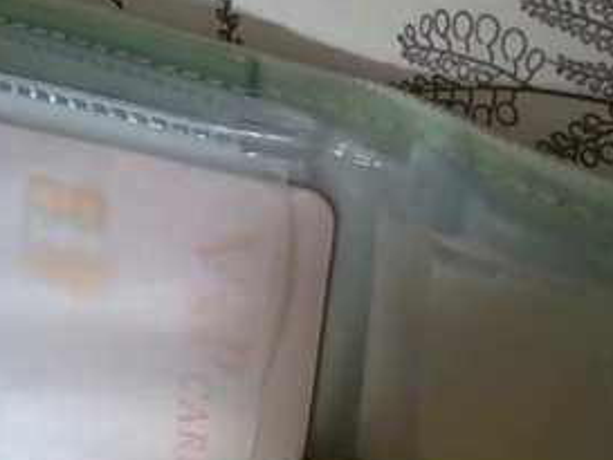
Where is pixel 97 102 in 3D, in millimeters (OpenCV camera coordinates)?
(-22, -13, 90)

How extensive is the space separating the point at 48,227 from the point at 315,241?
0.100 ft

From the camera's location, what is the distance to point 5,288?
0.100m

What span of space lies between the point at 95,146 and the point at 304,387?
3.3cm

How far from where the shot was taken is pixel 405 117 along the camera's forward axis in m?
0.080

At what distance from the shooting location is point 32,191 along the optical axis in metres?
0.095

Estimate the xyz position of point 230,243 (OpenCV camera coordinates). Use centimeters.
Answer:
(-0.8, 0.1, 8.9)

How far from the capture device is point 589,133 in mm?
73

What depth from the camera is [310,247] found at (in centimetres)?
8.7

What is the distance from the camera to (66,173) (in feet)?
0.305

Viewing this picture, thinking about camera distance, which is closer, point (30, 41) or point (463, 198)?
point (463, 198)

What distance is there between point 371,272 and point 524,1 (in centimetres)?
2.9

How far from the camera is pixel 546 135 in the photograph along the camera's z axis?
75mm

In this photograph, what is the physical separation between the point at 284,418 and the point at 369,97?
35mm

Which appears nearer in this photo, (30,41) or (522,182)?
(522,182)

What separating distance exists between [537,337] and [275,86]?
3.4 cm

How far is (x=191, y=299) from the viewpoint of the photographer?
0.303 feet

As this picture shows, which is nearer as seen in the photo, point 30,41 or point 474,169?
point 474,169

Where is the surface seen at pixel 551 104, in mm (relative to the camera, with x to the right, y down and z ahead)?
(21, -11, 74)

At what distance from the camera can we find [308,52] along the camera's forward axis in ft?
0.278
